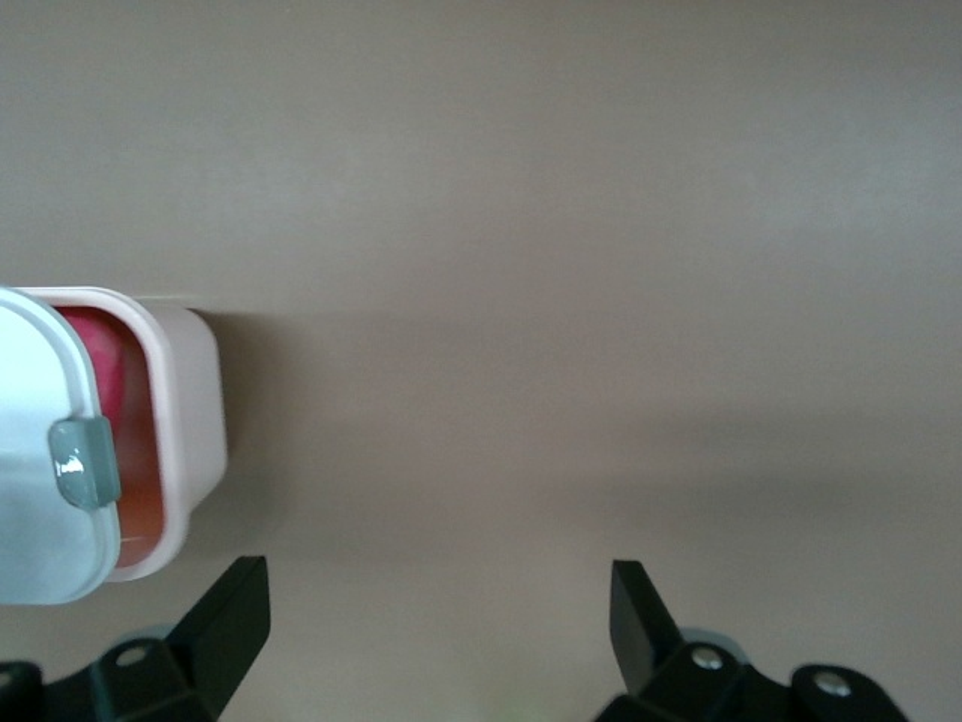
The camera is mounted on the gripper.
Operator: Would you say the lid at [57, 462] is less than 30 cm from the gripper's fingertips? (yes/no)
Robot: no
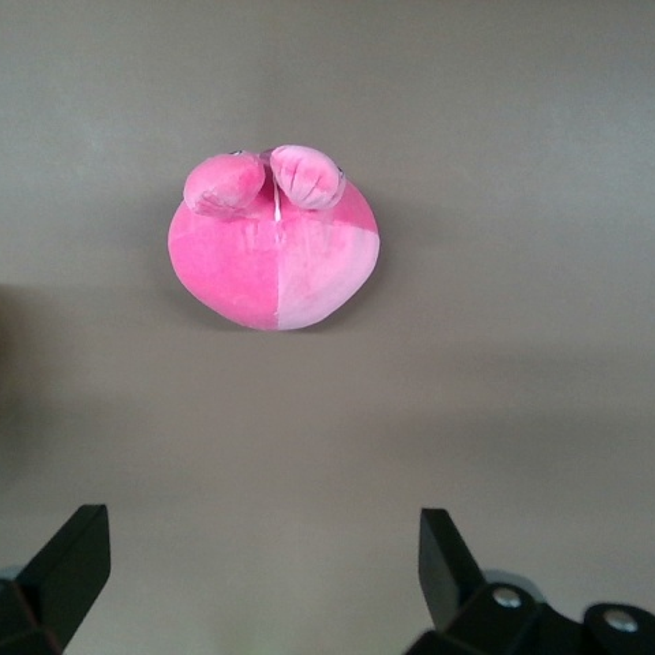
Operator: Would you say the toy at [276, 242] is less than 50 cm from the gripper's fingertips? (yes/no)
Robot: yes
